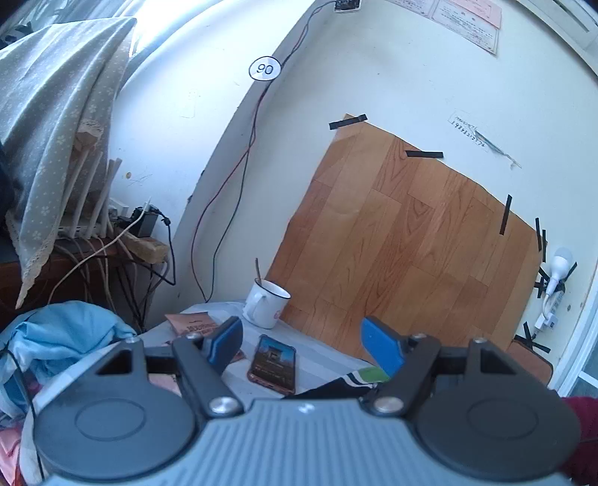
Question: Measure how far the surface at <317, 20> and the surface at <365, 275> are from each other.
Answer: ~31.9 inches.

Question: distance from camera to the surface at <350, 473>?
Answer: ~1.5 inches.

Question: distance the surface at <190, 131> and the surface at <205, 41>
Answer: ~11.3 inches.

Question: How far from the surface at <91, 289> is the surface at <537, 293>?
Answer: ~47.9 inches.

